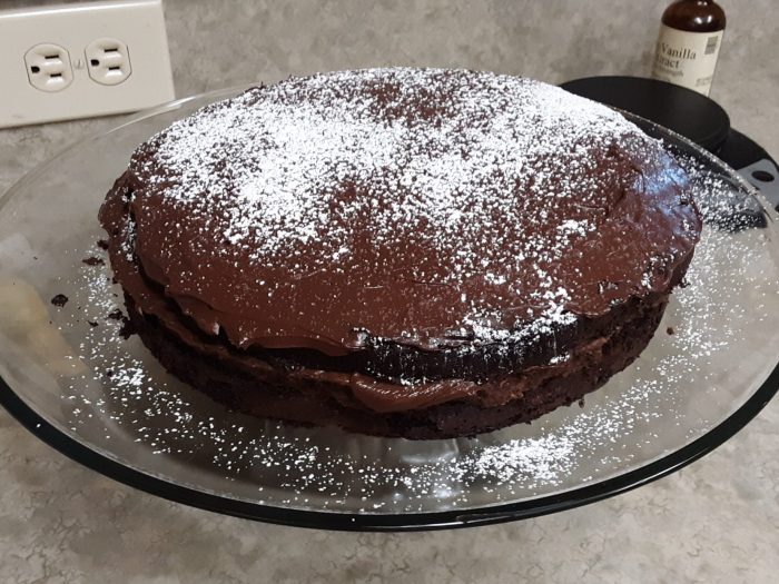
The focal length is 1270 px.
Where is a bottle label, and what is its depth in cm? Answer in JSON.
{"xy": [687, 58], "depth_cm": 85.1}
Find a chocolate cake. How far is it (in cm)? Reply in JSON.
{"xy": [398, 247], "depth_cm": 58.0}
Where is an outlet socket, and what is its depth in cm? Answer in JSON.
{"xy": [48, 67], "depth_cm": 75.4}
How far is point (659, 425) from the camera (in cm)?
57.8
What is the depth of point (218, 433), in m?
0.588
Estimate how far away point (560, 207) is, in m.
0.600
